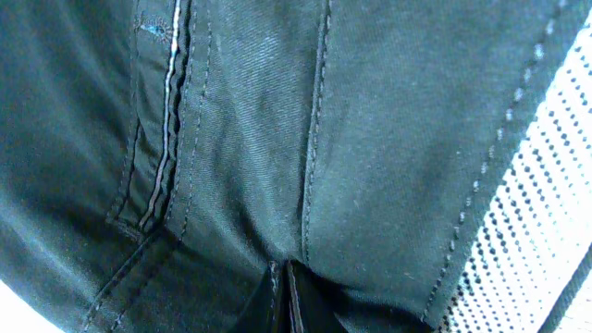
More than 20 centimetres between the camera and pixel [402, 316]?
nope

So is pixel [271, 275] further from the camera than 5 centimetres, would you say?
yep

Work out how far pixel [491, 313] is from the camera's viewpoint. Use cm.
It's about 7.8 centimetres away.

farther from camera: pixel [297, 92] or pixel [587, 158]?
Pixel [297, 92] is the more distant one.

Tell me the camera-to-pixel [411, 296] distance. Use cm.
Estimated at 8.7 centimetres.

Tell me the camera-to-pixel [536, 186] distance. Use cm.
That's 6.7 centimetres.

